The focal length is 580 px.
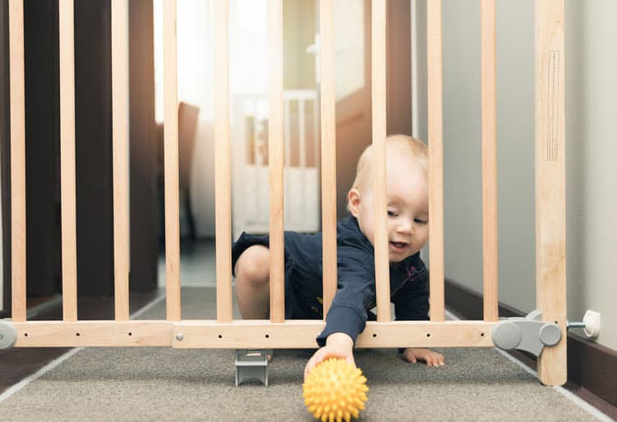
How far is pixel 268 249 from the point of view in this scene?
2.99 ft

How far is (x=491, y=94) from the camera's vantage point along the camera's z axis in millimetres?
748

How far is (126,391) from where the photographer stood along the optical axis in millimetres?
736

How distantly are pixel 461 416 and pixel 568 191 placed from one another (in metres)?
0.38

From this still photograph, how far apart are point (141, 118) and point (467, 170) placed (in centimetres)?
102

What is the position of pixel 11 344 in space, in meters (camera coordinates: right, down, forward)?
(-0.40, 0.18, 0.77)

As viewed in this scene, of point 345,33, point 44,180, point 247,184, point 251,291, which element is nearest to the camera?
point 251,291

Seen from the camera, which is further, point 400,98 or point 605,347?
point 400,98

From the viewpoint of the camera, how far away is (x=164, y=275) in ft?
7.74

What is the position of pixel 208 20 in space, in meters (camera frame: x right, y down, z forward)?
(-0.69, -1.32, 3.98)

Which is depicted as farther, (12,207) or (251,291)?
(251,291)

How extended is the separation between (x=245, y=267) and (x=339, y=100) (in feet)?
5.14

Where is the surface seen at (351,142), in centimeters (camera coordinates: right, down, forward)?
(16, -26, 217)

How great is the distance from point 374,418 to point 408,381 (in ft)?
0.56

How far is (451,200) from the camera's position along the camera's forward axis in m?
1.56

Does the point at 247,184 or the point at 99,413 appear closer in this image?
the point at 99,413

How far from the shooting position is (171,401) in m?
0.70

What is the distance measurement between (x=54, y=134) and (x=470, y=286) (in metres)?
1.22

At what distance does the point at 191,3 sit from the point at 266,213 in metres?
1.64

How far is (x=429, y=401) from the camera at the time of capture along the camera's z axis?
2.28 feet

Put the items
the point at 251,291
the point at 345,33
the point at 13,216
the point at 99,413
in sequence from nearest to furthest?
the point at 99,413 → the point at 13,216 → the point at 251,291 → the point at 345,33

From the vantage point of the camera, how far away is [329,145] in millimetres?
749

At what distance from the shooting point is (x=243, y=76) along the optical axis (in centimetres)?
374
